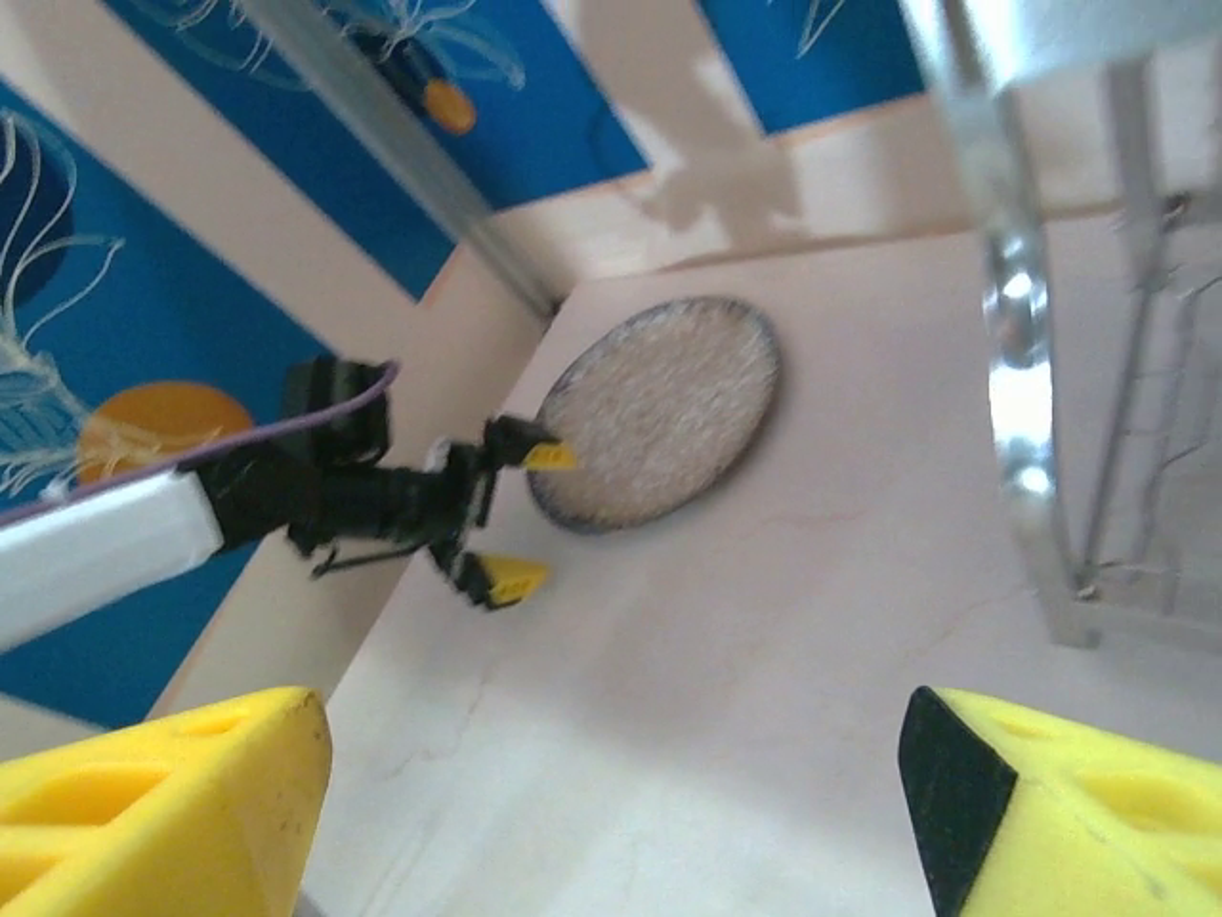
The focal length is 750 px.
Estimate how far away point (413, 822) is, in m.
0.60
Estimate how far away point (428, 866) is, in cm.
56.7
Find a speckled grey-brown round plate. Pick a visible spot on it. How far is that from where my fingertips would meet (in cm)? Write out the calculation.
Where the fingertips would meet: at (618, 726), depth ≈ 9.4 cm
Speckled grey-brown round plate: at (663, 402), depth ≈ 68.9 cm
Ahead = object depth − fingertip depth = 68.9 − 9.4 = 59.5 cm
Right of the fingertips ≈ 5.0 cm
Down from the fingertips ≈ -8.5 cm
Straight-line distance = √(ahead² + right² + down²) = √(59.5² + 5.0² + (-8.5)²) = 60.3 cm
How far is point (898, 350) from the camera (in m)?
0.59
